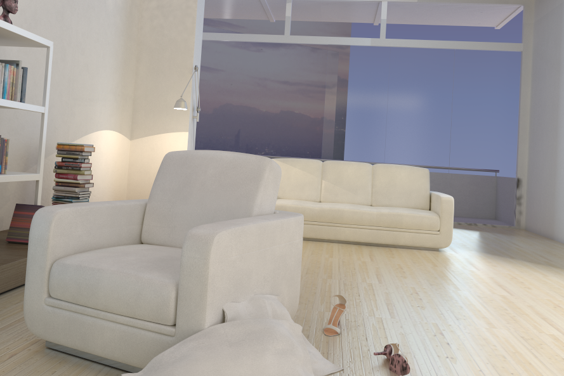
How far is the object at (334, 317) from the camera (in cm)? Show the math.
Edge pixels: (340, 294), (330, 336)
Real size ≈ 21.5 cm
Size in pixels = √((340 - 330)² + (336 - 294)²) = 43 px
Focal length ≈ 560 px
Depth = focal length · real size / size in pixels = 560 · 21.5 / 43 = 280.0 cm
